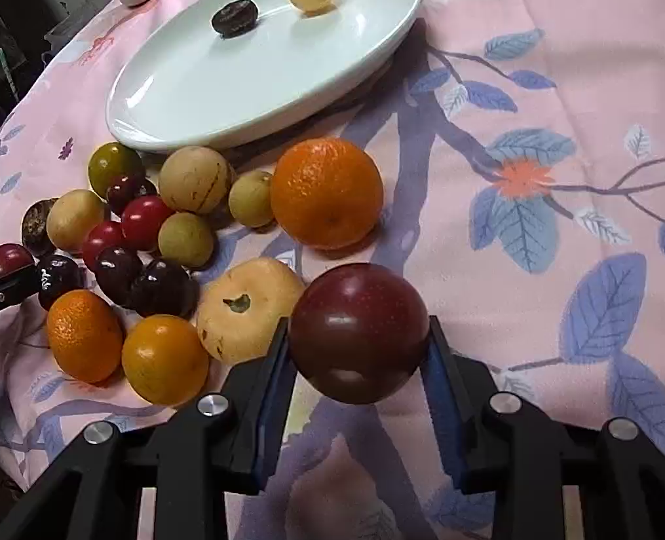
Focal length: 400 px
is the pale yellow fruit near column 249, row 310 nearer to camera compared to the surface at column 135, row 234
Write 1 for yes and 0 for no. 1
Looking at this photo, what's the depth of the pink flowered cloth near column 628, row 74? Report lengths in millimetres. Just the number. 161
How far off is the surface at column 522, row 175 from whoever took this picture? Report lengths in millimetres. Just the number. 158
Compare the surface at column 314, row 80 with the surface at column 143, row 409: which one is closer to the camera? surface at column 143, row 409
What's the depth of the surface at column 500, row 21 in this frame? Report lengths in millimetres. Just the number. 213
